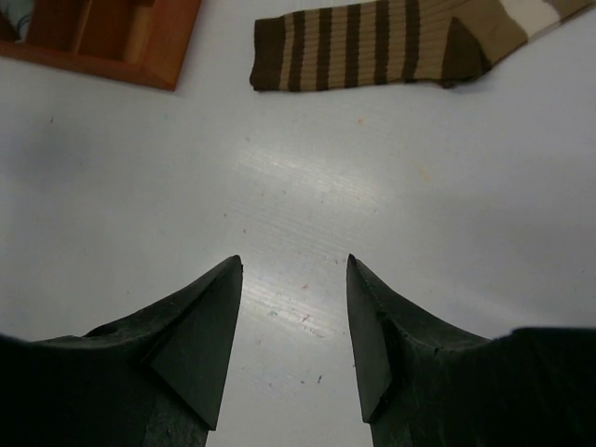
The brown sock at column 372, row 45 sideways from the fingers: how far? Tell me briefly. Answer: Approximately 60 mm right.
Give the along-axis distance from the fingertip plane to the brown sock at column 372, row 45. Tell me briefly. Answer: About 229 mm, forward only.
